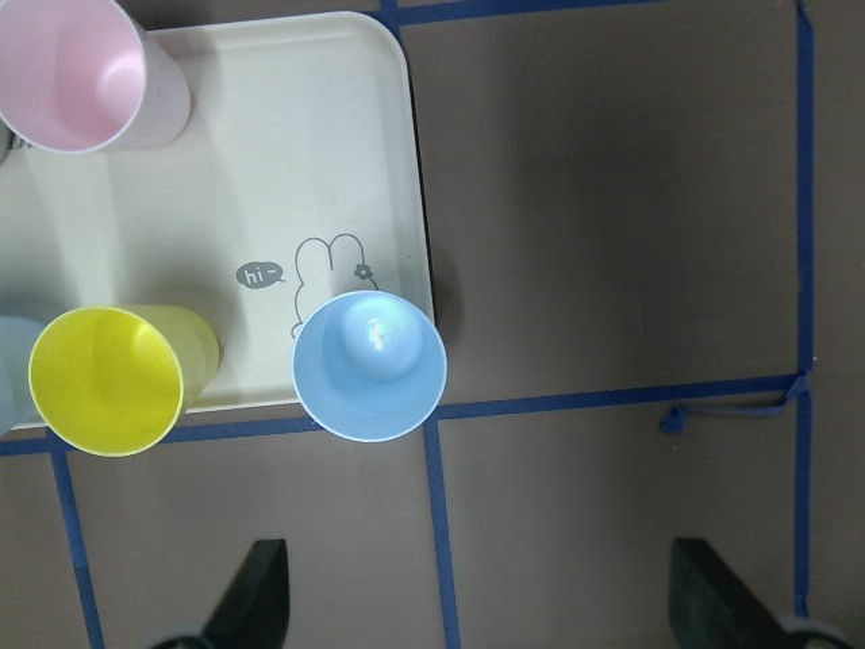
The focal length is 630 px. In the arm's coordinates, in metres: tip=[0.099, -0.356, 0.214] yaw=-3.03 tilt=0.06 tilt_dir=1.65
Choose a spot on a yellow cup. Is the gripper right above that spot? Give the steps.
Yellow cup: at (106, 380)
Spot straight below the gripper: (457, 360)
Gap right in the image ≈ -0.196 m
Gap up in the image ≈ -0.001 m
Image right, in the arm's axes = (cos(yaw), sin(yaw)) = (cos(-3.03), sin(-3.03)) = (-0.994, -0.111)
Image up, in the arm's axes = (-sin(yaw), cos(yaw)) = (0.111, -0.994)
Move = gap right × image right + gap up × image up = -0.196 × (-0.994, -0.111) + (-0.001) × (0.111, -0.994) = (0.195, 0.023) m
Goal = tip + move = (0.099, -0.356) + (0.195, 0.023) = (0.294, -0.333) m
Length of the move = √(0.195² + 0.023²) = 0.196 m
Lined up (within 0.02 m)? 0.196 ≥ 0.02, so no
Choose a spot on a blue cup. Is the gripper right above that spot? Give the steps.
Blue cup: at (368, 367)
Spot straight below the gripper: (457, 360)
Gap right in the image ≈ -0.052 m
Gap up in the image ≈ 0.000 m
Image right, in the arm's axes = (cos(yaw), sin(yaw)) = (cos(-3.03), sin(-3.03)) = (-0.994, -0.111)
Image up, in the arm's axes = (-sin(yaw), cos(yaw)) = (0.111, -0.994)
Move = gap right × image right + gap up × image up = -0.052 × (-0.994, -0.111) + 0.000 × (0.111, -0.994) = (0.052, 0.006) m
Goal = tip + move = (0.099, -0.356) + (0.052, 0.006) = (0.151, -0.350) m
Length of the move = √(0.052² + 0.006²) = 0.052 m
Lined up (within 0.02 m)? 0.052 ≥ 0.02, so no
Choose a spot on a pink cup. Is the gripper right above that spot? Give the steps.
Pink cup: at (70, 70)
Spot straight below the gripper: (457, 360)
Gap right in the image ≈ -0.196 m
Gap up in the image ≈ 0.163 m
Image right, in the arm's axes = (cos(yaw), sin(yaw)) = (cos(-3.03), sin(-3.03)) = (-0.994, -0.111)
Image up, in the arm's axes = (-sin(yaw), cos(yaw)) = (0.111, -0.994)
Move = gap right × image right + gap up × image up = -0.196 × (-0.994, -0.111) + 0.163 × (0.111, -0.994) = (0.213, -0.140) m
Goal = tip + move = (0.099, -0.356) + (0.213, -0.140) = (0.312, -0.496) m
Length of the move = √(0.213² + (-0.140)²) = 0.255 m
Lined up (within 0.02 m)? 0.255 ≥ 0.02, so no
